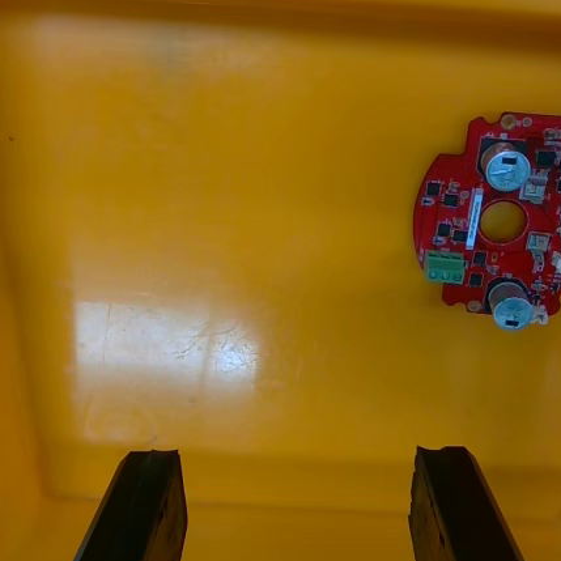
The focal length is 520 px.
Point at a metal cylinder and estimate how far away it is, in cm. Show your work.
Position in the image: (509, 306)
Endpoints: (502, 281), (518, 329)
Size in pixels = sqrt((518 - 502)^2 + (329 - 281)^2) = 51 px
Physical size ≈ 2.1 cm
Distance from the camera = focal length * physical size / size in pixels = 520 * 2.1 / 51 = 21.4 cm
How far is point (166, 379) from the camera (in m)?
0.258
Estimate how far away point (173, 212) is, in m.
0.224
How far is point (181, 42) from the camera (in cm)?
19.7
